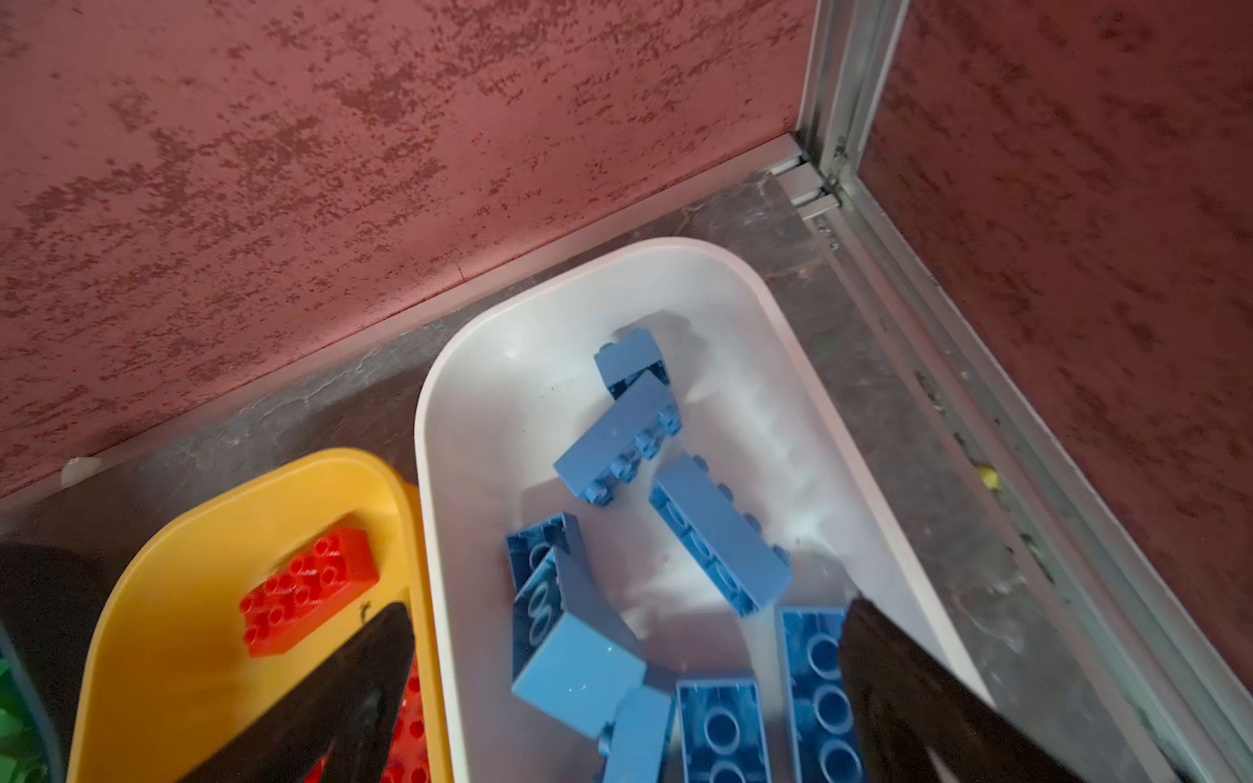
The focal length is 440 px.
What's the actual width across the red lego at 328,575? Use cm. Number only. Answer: 3.4
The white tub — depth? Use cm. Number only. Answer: 24.5
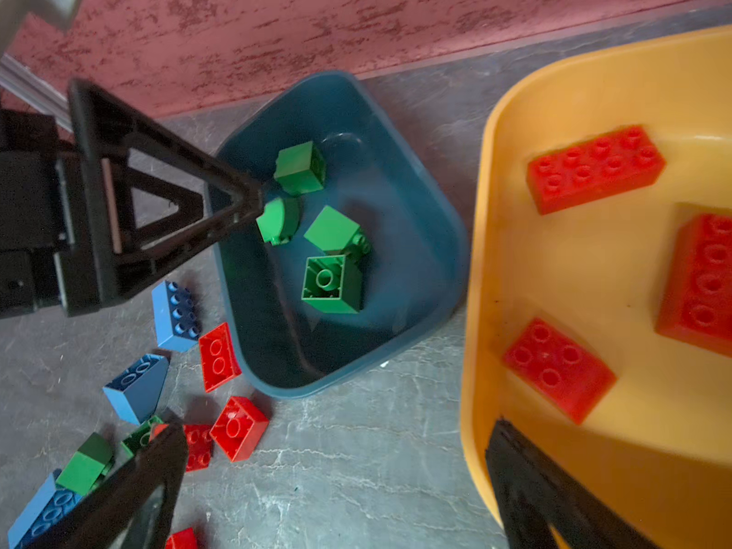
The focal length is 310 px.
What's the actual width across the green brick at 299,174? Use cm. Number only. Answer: 5.3
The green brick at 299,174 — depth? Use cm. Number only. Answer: 29.3
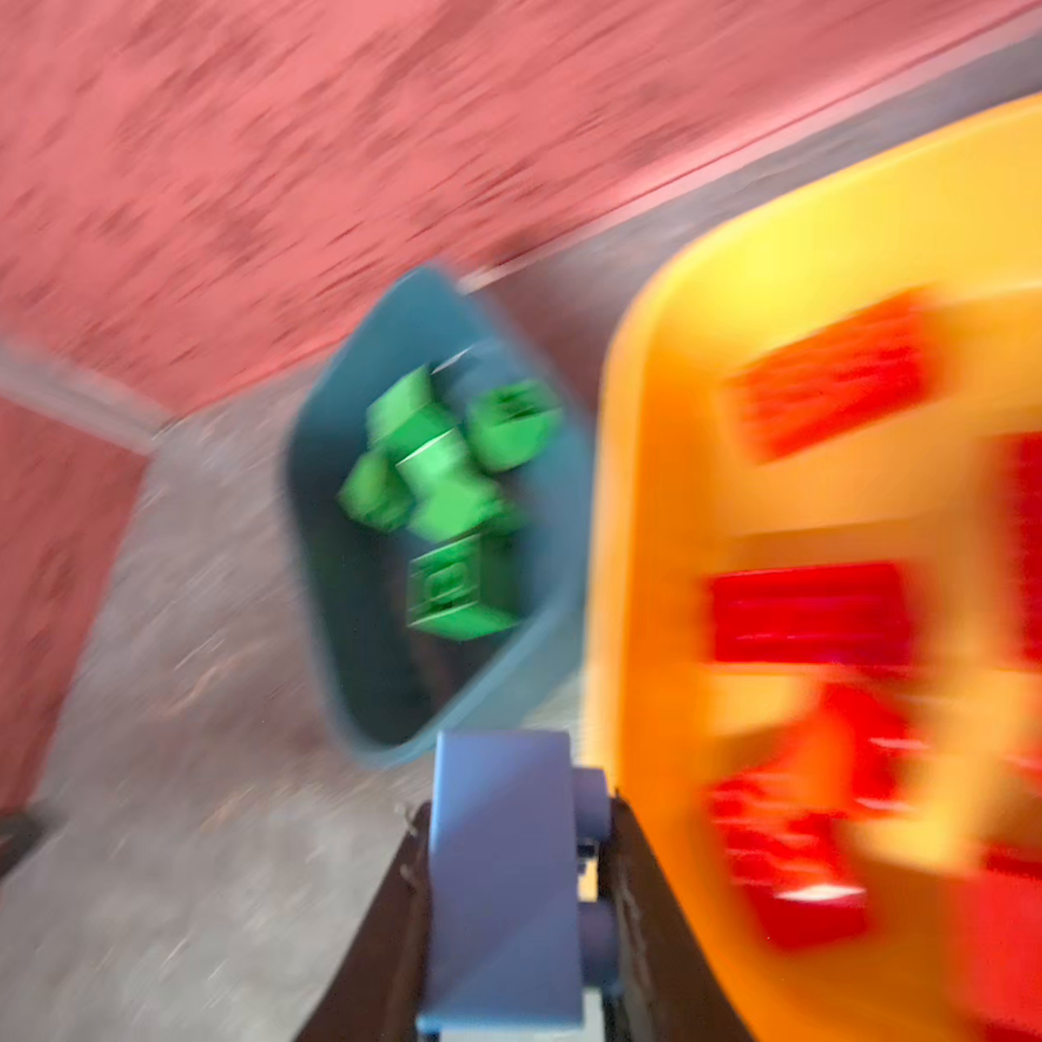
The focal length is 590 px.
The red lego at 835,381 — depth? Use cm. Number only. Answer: 21.4
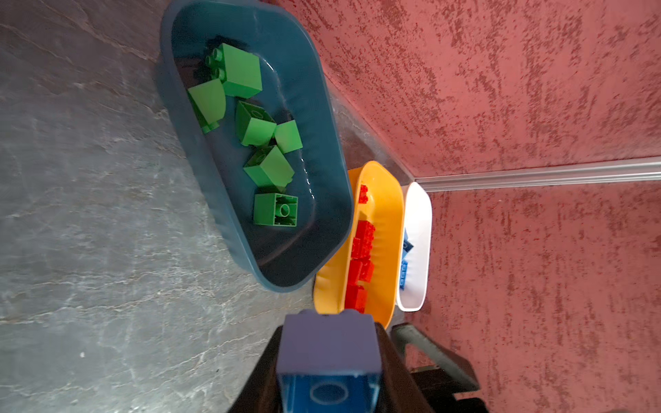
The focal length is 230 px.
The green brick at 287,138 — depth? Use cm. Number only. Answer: 27.8
